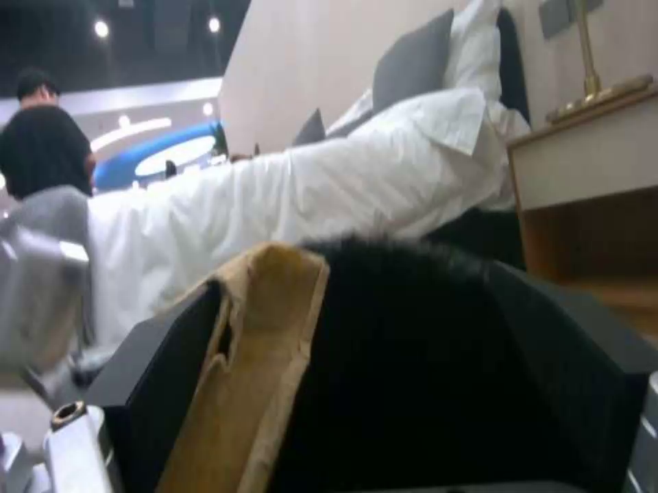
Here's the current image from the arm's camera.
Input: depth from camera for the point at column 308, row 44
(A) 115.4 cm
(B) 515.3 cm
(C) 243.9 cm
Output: (C) 243.9 cm
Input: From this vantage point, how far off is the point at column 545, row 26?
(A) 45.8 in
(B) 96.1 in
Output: (A) 45.8 in
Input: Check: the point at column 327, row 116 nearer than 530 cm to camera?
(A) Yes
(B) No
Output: (A) Yes
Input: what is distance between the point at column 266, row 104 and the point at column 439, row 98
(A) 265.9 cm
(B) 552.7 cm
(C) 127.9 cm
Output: (A) 265.9 cm
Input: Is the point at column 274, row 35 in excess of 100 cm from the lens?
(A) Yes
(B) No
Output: (A) Yes
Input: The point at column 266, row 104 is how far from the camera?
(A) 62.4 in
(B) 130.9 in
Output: (B) 130.9 in
